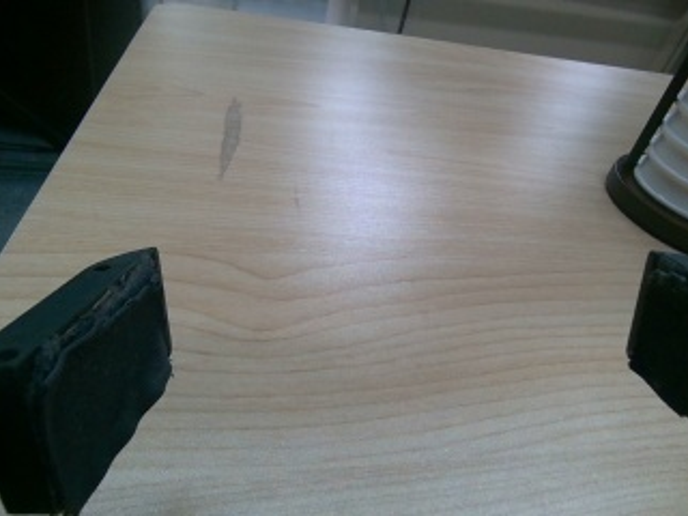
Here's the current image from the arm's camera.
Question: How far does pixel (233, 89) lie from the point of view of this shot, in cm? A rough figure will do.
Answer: 30 cm

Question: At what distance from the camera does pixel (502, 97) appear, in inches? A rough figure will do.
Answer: 15 in

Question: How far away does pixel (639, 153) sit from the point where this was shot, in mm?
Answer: 267 mm

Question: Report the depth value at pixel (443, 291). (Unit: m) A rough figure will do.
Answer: 0.19 m

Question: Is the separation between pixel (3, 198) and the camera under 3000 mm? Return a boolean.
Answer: True

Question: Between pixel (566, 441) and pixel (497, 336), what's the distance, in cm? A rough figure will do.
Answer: 4 cm

